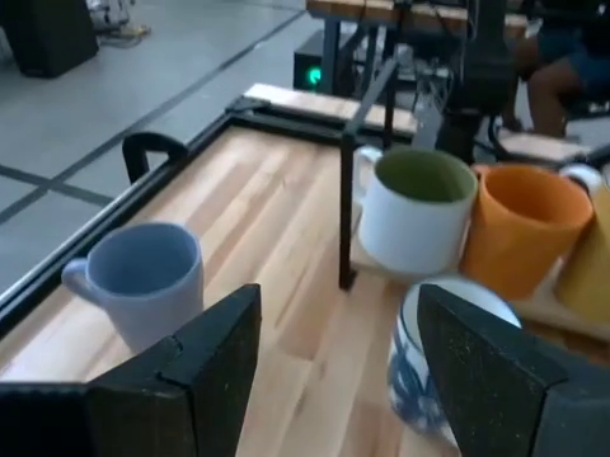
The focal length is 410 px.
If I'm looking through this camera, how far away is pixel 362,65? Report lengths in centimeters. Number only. 233.6
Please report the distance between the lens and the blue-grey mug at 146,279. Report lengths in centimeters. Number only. 37.0
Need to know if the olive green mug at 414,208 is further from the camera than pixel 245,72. nope
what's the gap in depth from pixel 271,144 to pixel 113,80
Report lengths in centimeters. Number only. 247.8
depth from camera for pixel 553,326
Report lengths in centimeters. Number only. 41.1
